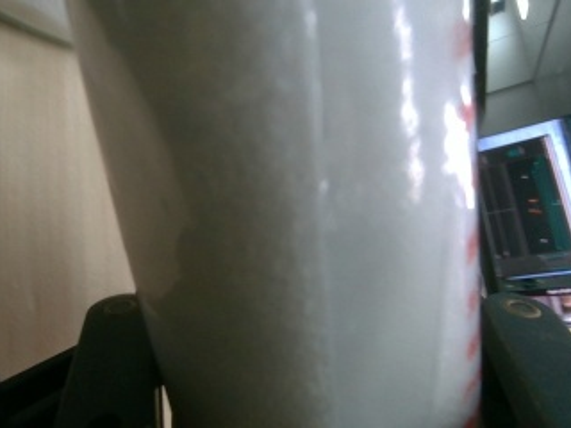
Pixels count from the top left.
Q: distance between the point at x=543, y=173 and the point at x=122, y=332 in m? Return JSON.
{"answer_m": 2.457}
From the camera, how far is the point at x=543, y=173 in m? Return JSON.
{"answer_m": 2.097}
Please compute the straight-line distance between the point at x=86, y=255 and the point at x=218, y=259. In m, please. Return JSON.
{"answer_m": 0.130}
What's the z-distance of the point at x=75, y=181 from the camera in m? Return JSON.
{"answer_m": 0.158}
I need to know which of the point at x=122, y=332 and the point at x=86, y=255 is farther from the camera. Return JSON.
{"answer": "point at x=86, y=255"}
